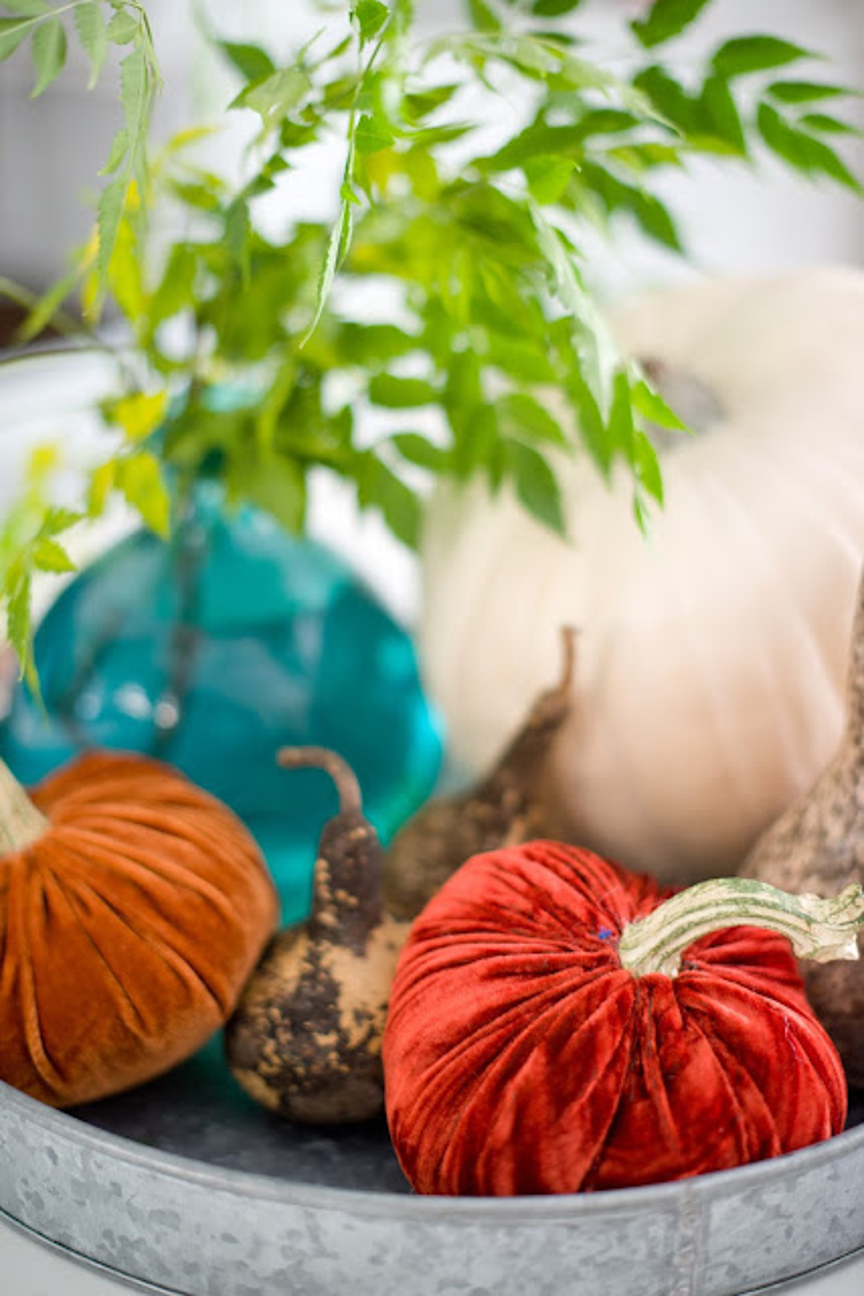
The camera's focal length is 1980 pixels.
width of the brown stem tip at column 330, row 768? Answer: It's about 0.6 centimetres across.
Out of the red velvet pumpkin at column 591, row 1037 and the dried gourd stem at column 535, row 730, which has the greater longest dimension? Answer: The bigger one is the red velvet pumpkin.
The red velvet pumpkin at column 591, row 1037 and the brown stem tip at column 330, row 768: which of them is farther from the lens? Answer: The brown stem tip is further away.
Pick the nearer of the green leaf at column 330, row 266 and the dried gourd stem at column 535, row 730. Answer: The green leaf is closest.
